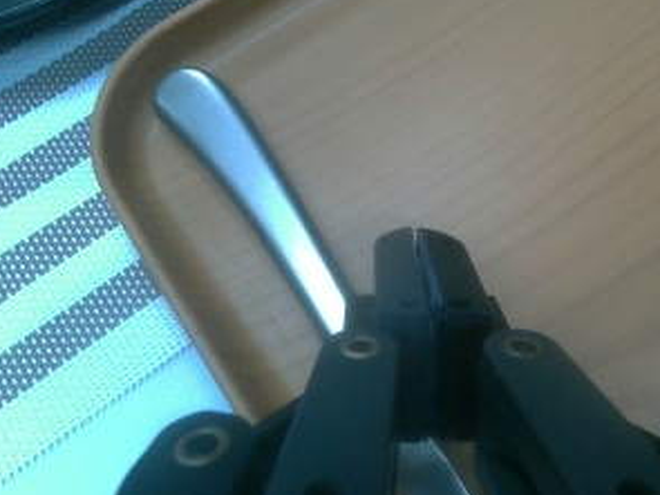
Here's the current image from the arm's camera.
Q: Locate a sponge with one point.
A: This image doesn't seem to have a sponge in it.
